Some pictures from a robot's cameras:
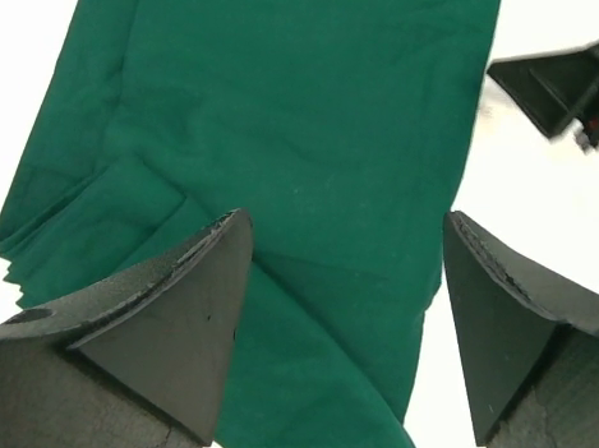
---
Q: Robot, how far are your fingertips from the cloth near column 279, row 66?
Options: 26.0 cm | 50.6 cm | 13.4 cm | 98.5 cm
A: 26.0 cm
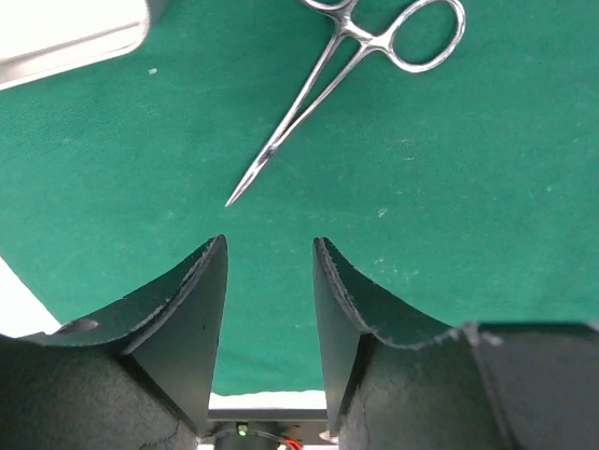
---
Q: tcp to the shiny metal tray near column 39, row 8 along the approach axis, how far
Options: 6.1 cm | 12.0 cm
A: 6.1 cm
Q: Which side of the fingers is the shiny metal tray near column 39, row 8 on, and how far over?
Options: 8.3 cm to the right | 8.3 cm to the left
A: 8.3 cm to the left
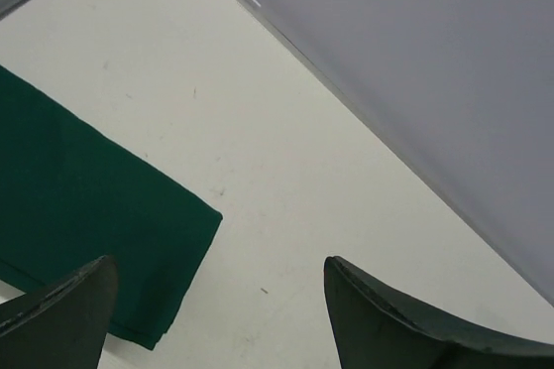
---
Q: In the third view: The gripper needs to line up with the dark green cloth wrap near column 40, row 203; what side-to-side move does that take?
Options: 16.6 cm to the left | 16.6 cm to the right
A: 16.6 cm to the left
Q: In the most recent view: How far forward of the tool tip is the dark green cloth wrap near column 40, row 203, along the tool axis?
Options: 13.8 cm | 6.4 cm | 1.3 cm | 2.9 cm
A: 13.8 cm
